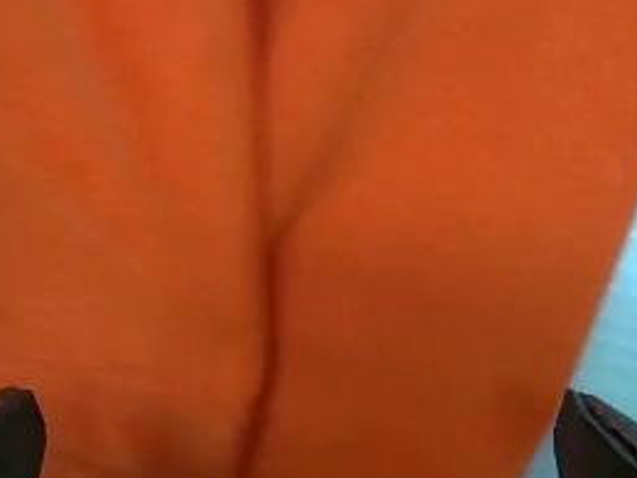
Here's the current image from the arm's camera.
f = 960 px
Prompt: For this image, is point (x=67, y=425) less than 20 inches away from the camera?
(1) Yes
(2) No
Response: 1

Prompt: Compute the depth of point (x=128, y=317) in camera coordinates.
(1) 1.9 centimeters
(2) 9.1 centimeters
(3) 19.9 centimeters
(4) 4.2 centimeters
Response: 3

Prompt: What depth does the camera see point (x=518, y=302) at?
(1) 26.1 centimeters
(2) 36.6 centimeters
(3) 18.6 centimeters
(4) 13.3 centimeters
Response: 3

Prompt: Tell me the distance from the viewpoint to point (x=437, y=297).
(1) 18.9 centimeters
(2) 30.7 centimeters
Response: 1

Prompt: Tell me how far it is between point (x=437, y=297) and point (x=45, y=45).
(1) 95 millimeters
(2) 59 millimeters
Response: 1

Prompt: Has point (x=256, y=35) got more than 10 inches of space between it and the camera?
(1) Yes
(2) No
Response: 2

